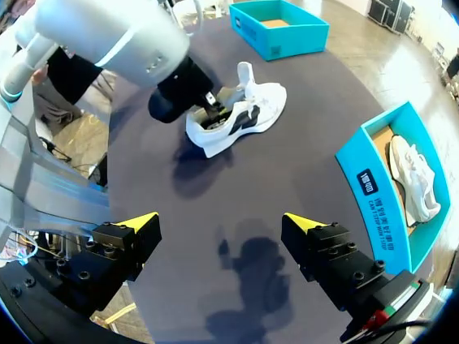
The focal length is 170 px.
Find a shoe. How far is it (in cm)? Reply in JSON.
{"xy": [254, 106], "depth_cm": 38.7}
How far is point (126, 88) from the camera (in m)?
0.63
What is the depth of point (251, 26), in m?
0.50
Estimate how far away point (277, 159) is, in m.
0.40
